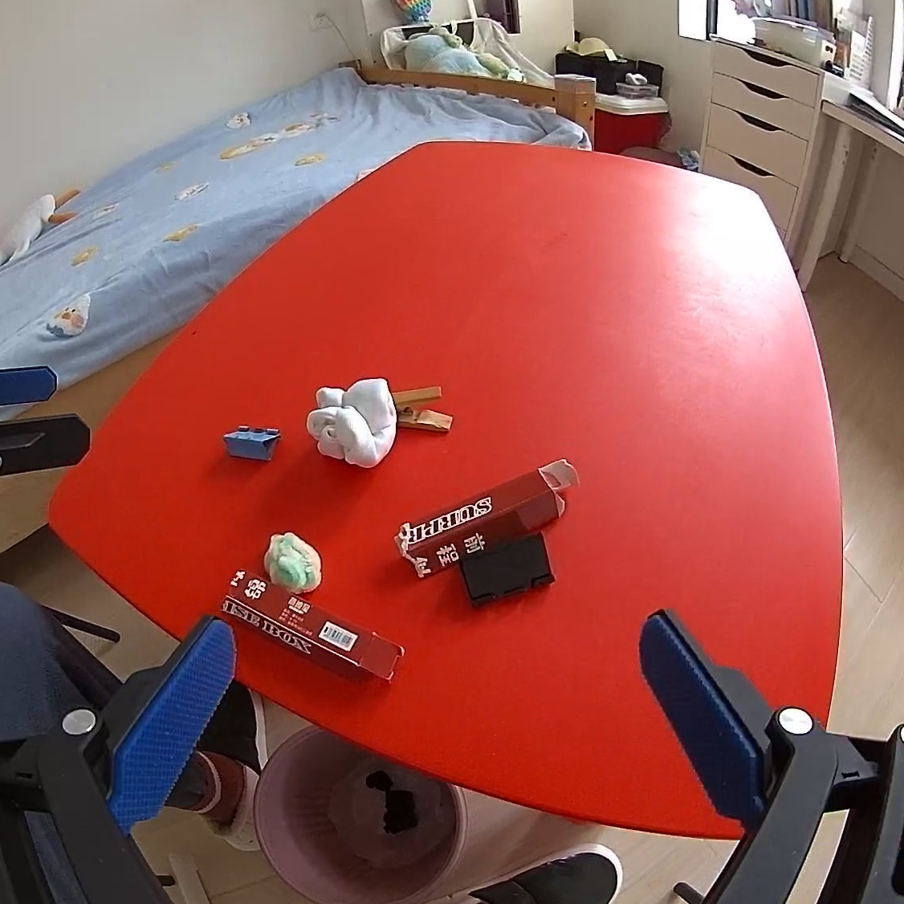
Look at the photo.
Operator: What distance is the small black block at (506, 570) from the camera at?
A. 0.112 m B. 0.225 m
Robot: B. 0.225 m
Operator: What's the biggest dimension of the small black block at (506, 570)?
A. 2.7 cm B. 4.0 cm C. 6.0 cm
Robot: B. 4.0 cm
